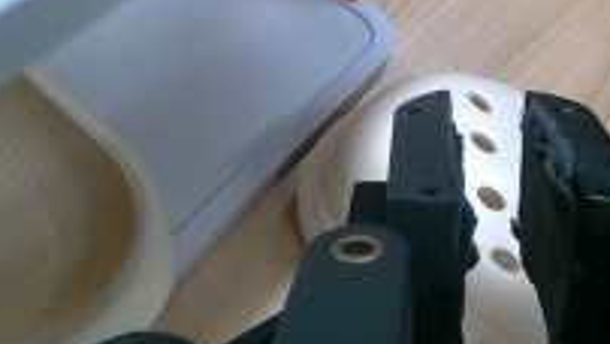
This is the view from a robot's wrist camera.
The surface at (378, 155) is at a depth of 0.23 m.
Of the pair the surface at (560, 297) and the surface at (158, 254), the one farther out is the surface at (158, 254).
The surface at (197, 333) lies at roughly 0.24 m from the camera.
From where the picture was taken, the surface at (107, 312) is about 0.18 m away.
